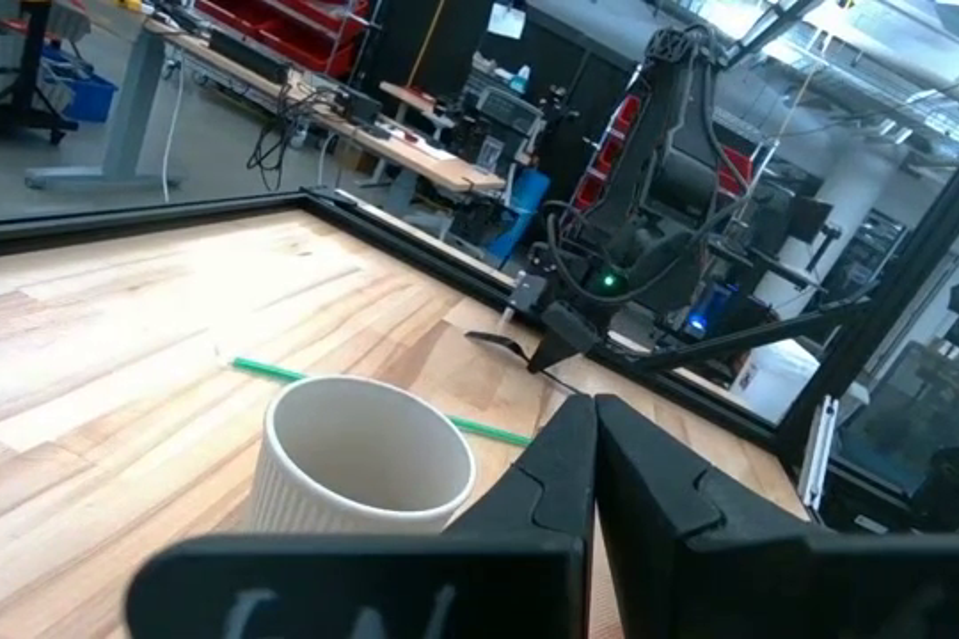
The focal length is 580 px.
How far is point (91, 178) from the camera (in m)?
2.458
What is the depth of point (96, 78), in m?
2.933
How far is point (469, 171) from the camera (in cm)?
233.1
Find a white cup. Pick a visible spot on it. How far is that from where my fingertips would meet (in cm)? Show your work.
Where the fingertips would meet: pixel (597, 426), depth ≈ 11.0 cm
White cup: pixel (372, 460), depth ≈ 26.0 cm
Forward = object depth - fingertip depth = 26.0 - 11.0 = 15.0 cm
Right of the fingertips ≈ -8.8 cm
Down from the fingertips ≈ 4.2 cm
Straight-line distance = √(forward² + right² + down²) = √(15.0² + (-8.8)² + 4.2²) = 17.9 cm
